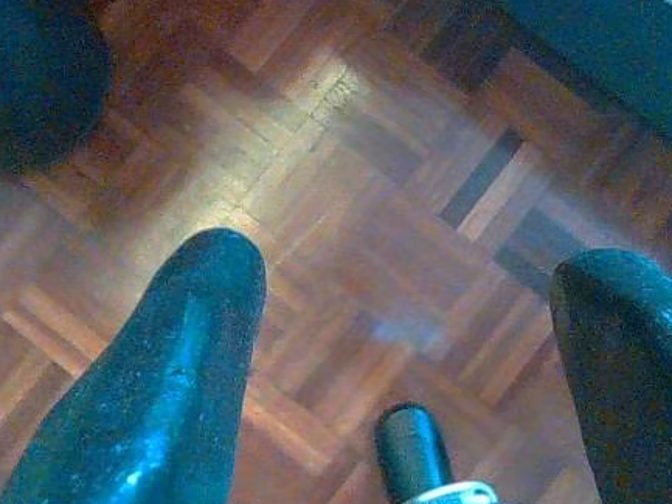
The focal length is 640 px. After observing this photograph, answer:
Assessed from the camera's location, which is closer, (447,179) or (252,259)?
(252,259)

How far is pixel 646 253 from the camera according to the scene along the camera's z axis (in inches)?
25.94

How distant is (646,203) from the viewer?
0.657 meters

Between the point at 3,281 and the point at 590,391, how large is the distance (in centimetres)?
73.1

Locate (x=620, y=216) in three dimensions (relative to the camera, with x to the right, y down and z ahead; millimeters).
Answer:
(310, -39, 660)

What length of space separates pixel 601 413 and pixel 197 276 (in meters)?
0.057

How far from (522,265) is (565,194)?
0.092 meters

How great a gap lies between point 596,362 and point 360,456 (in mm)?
619

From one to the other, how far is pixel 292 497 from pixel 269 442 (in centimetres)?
6.3

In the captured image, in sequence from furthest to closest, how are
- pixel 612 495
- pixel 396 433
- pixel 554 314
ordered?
pixel 396 433
pixel 554 314
pixel 612 495

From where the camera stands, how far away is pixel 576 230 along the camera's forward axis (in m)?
0.662

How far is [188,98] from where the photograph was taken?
0.687 metres

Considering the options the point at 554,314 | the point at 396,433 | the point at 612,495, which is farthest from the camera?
the point at 396,433

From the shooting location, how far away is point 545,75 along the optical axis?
664 millimetres

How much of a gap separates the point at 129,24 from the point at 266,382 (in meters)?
0.421

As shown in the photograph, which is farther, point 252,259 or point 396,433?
point 396,433

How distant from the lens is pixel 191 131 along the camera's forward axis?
687 millimetres

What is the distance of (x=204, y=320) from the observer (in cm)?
7.2

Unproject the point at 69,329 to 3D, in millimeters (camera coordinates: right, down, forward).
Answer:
(-291, 85, 690)

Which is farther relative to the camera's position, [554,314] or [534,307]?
[534,307]

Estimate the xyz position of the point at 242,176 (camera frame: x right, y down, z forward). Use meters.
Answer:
(-0.101, -0.083, 0.681)

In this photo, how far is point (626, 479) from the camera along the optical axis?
74 millimetres

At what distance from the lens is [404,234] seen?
0.674 metres
